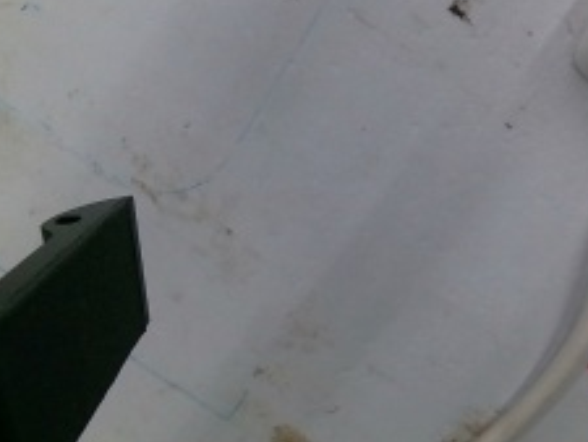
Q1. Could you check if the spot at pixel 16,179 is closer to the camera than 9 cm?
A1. no

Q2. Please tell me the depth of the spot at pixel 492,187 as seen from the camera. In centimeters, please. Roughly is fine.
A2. Its depth is about 19 cm.

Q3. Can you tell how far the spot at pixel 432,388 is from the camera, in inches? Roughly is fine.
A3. 8 in from the camera.

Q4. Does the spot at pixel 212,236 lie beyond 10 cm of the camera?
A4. yes

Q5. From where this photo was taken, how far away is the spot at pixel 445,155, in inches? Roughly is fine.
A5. Its depth is about 8 in.

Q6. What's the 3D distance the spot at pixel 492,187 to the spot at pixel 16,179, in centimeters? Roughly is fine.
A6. Close to 17 cm.

